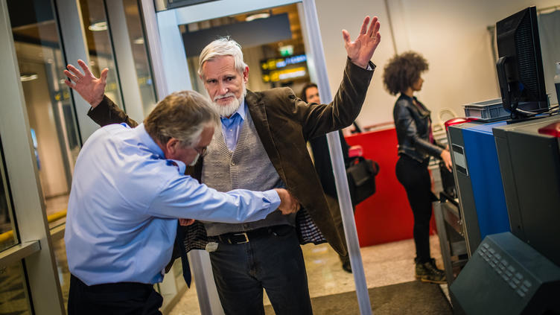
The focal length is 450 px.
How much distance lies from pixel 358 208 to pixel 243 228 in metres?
3.06

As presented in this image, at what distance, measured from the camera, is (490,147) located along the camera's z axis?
5.97 ft

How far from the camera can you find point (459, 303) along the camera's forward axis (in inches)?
59.5

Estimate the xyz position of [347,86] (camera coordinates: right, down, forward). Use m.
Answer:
(0.27, -0.28, 1.79)

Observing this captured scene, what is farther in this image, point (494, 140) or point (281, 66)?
point (281, 66)

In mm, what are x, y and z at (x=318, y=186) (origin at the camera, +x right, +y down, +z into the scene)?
(162, 123, 1904)

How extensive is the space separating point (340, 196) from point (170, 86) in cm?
109

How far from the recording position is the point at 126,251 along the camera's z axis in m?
1.49

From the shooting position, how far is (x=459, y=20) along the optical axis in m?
6.21

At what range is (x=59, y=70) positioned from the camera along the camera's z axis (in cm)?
298

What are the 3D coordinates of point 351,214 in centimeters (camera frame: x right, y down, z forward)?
(37, 29, 234)

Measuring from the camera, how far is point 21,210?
2297 mm

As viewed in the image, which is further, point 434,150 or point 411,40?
point 411,40

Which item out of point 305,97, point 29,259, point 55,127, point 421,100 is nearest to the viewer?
point 29,259

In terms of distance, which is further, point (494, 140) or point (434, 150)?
point (434, 150)

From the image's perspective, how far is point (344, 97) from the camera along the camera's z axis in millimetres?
1800

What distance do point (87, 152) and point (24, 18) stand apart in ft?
5.36

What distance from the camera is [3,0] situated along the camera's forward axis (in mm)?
2197

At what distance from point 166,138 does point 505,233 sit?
1234mm

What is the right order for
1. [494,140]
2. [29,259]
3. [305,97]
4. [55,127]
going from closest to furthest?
[494,140]
[29,259]
[55,127]
[305,97]

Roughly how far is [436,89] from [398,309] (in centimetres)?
393

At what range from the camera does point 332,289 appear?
2943 mm

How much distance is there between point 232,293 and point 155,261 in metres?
0.51
